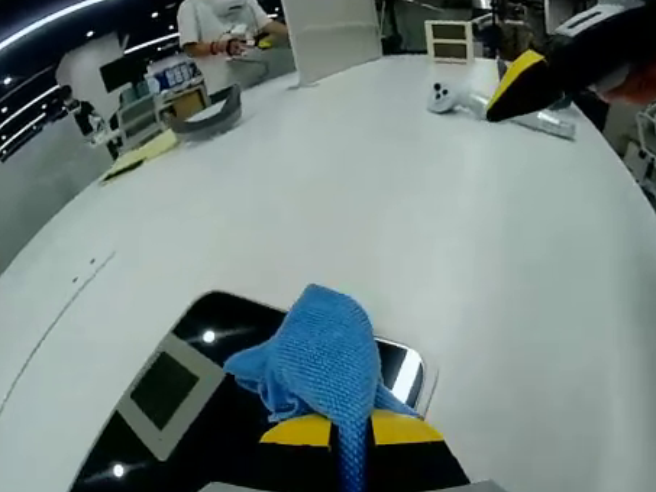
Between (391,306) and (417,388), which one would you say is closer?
(417,388)

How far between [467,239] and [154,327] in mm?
237

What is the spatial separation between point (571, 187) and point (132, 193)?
633 millimetres

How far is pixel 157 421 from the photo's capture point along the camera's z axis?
0.431 ft

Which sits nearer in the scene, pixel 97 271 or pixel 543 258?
pixel 543 258

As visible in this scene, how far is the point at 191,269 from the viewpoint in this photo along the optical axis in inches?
9.40

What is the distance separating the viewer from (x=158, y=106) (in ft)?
8.190

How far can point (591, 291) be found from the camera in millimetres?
141

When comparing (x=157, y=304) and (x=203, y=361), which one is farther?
(x=157, y=304)

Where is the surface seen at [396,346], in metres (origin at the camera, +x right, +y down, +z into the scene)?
(0.034, 0.050, 0.144)

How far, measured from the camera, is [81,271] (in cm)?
29.6

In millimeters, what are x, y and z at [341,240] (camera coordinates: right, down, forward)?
(10, -4, 226)

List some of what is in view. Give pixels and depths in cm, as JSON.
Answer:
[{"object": "blue cloth", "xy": [320, 358], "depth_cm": 11.2}, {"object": "white table", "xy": [472, 285], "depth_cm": 16.9}]

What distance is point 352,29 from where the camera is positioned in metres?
1.017

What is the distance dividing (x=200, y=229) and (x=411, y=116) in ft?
1.135

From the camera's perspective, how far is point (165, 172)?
0.487 metres

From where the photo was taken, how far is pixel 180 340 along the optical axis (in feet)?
0.576

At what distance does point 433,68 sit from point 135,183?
0.917 meters
